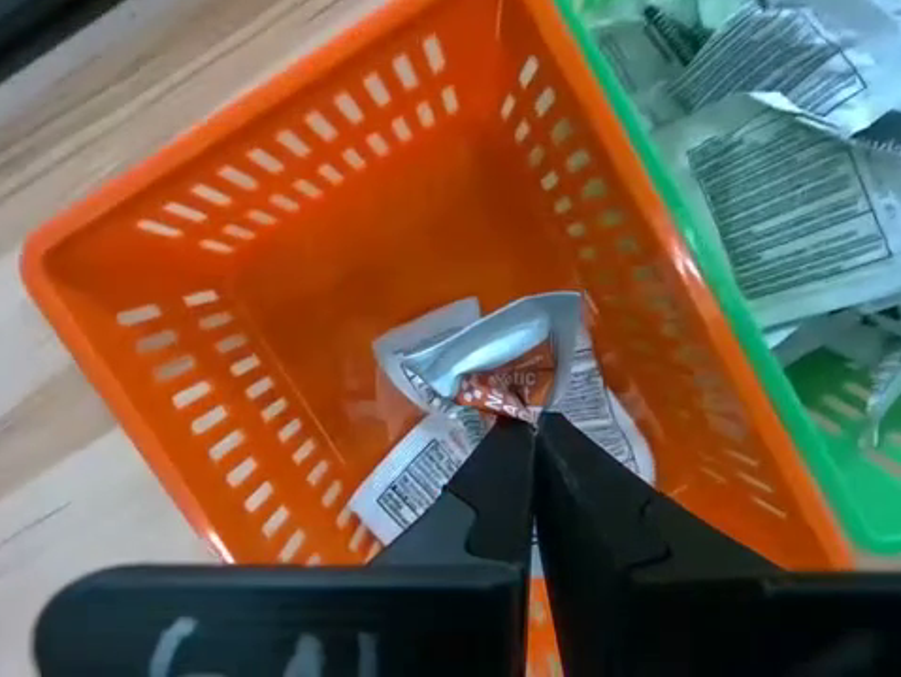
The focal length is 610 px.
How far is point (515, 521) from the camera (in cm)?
6.7
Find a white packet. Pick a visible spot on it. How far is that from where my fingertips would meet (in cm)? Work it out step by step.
Where the fingertips would meet: at (539, 449), depth ≈ 11.0 cm
White packet: at (807, 198), depth ≈ 13.5 cm
Forward = object depth - fingertip depth = 13.5 - 11.0 = 2.5 cm
Right of the fingertips ≈ 6.2 cm
Down from the fingertips ≈ -5.1 cm
Straight-line distance = sqrt(forward^2 + right^2 + down^2) = sqrt(2.5^2 + 6.2^2 + (-5.1)^2) = 8.4 cm
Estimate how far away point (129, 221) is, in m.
0.12
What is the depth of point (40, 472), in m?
0.18
